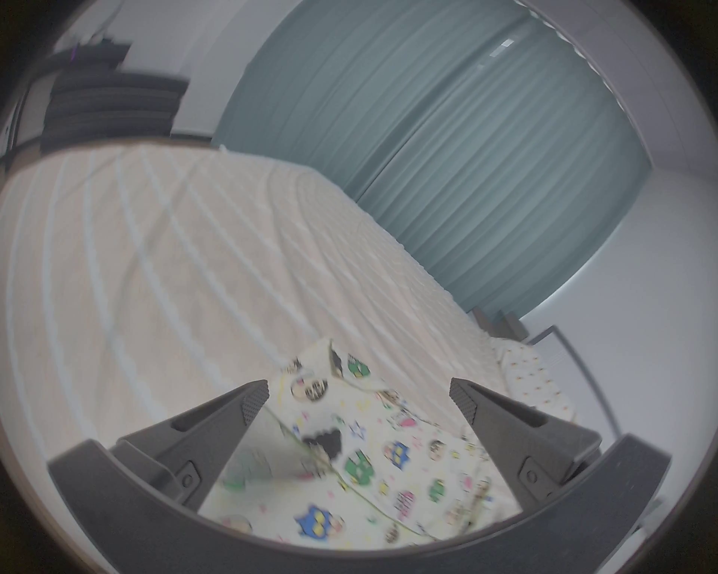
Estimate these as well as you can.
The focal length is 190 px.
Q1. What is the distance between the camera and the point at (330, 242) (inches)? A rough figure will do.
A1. Estimated at 22 inches.

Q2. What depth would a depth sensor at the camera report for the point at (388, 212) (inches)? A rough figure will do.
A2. Looks like 53 inches.

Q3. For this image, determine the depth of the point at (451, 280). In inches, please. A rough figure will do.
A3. It's about 57 inches away.

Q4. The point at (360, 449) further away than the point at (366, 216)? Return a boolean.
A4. False

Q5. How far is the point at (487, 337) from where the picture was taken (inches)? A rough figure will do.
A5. Estimated at 45 inches.

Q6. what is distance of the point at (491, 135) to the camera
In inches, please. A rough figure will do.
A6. It's about 36 inches away.

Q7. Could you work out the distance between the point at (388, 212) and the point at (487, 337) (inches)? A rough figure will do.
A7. Roughly 44 inches in a straight line.

